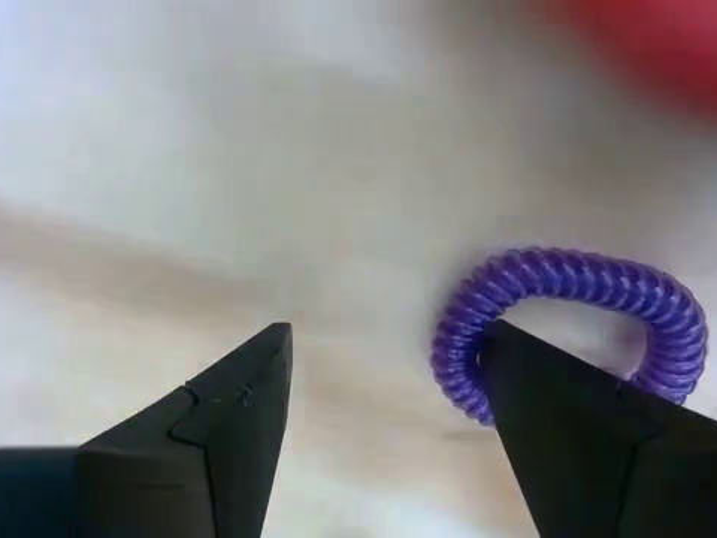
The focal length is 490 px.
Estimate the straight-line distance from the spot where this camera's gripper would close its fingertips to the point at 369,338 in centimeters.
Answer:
1.8

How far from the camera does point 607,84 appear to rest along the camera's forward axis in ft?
0.295

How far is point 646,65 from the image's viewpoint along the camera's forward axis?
0.280 ft

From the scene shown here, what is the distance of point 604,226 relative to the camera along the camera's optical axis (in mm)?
104

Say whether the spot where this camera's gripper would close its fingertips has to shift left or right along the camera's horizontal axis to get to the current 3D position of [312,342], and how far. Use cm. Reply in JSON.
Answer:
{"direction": "left", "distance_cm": 2.1}

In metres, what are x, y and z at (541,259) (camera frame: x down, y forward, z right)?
(-0.002, 0.106, 0.040)

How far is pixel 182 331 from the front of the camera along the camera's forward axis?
0.434 feet

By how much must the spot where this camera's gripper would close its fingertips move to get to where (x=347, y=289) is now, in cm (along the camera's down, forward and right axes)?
(-1.3, 1.0, -1.2)

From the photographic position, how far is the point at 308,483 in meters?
0.159

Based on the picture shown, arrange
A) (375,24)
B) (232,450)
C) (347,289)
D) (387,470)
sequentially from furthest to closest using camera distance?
(387,470) → (347,289) → (375,24) → (232,450)

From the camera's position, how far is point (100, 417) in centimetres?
15.5

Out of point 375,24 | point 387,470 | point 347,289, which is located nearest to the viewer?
point 375,24

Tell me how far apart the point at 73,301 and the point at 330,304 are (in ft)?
0.235

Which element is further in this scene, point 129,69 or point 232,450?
point 129,69

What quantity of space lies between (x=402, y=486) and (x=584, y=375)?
94mm

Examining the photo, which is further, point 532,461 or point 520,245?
point 520,245

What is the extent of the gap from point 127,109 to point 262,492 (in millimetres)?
82

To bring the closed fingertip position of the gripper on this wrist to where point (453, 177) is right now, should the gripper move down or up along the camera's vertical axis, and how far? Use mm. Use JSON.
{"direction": "up", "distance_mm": 37}

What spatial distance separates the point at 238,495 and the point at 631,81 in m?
0.097

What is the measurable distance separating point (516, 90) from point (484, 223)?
0.028 meters

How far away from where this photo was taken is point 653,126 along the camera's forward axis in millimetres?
92

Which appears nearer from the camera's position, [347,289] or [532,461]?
[532,461]

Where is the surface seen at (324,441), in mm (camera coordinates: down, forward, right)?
(52, 148, -10)

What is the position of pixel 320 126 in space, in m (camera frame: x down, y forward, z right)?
(-0.029, 0.100, -0.008)

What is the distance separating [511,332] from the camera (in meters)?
0.098

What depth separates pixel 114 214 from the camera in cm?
11.6

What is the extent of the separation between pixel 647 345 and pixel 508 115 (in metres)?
0.066
